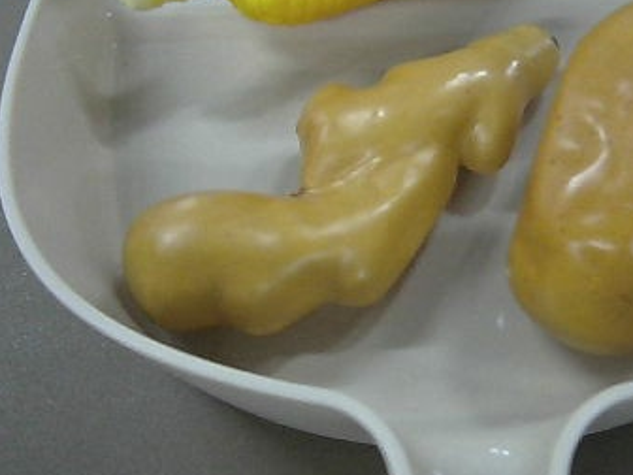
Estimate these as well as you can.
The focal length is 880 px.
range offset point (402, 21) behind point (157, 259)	6.4 cm
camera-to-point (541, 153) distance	20.2 cm
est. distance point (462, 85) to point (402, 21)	6.2 cm
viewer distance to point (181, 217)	21.5 cm
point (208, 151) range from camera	26.6 cm
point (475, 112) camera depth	22.6 cm
